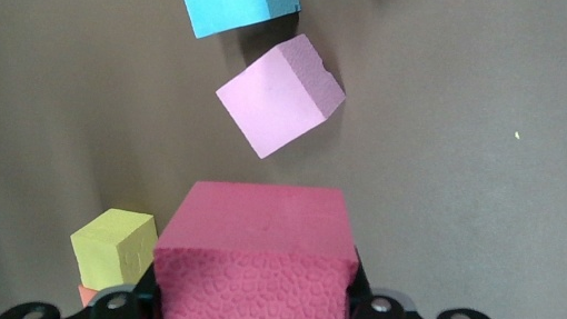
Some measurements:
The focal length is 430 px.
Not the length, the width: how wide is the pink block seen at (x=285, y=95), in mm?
Roughly 74 mm
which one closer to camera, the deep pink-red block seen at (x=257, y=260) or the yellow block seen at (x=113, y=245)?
The deep pink-red block
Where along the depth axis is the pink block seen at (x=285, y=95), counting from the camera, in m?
Roughly 0.29 m
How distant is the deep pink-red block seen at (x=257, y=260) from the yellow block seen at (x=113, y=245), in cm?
Roughly 33 cm
